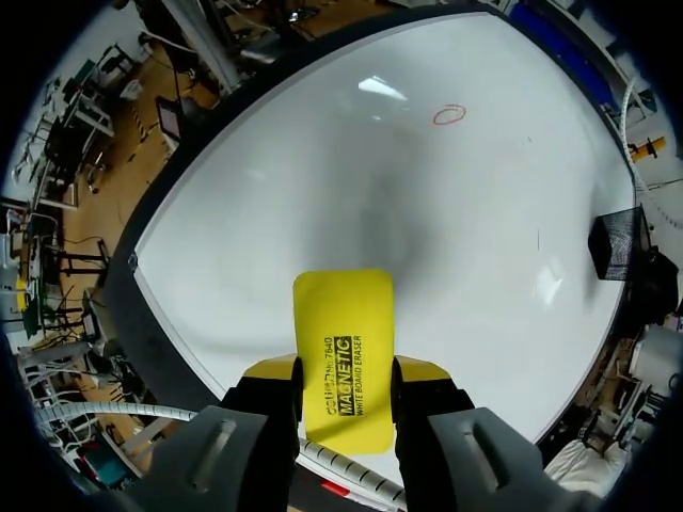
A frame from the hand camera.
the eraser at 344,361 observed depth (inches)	3.6
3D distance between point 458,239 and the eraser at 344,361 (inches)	5.5
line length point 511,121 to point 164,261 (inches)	16.7
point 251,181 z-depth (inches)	7.1
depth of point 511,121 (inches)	6.9
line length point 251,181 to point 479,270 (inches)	8.5
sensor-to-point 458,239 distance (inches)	6.8
